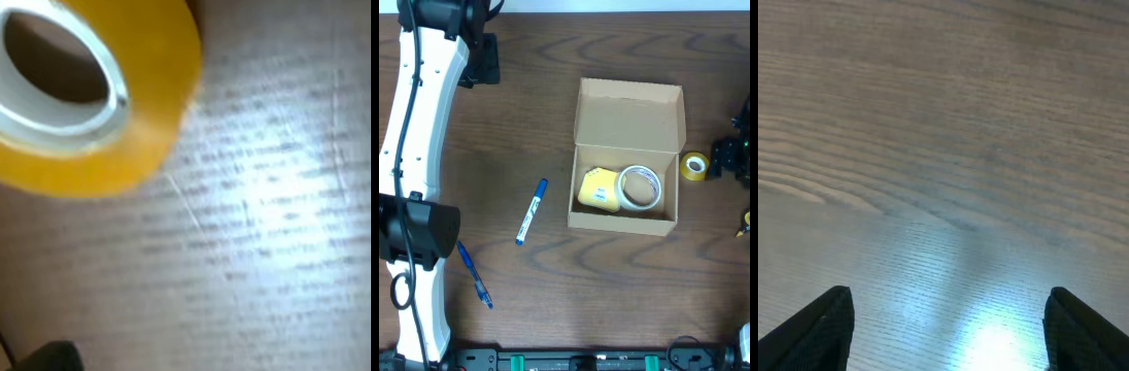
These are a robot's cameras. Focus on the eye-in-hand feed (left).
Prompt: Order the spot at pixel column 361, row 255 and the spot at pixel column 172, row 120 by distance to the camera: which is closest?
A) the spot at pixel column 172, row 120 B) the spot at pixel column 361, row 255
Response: A) the spot at pixel column 172, row 120

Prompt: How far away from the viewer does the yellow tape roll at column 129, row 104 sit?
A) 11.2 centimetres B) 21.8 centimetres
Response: A) 11.2 centimetres

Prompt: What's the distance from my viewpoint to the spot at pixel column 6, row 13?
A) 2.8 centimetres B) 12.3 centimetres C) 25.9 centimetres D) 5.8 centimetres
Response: B) 12.3 centimetres

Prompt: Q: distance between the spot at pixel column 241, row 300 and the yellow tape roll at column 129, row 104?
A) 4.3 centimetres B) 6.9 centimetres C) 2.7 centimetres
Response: B) 6.9 centimetres

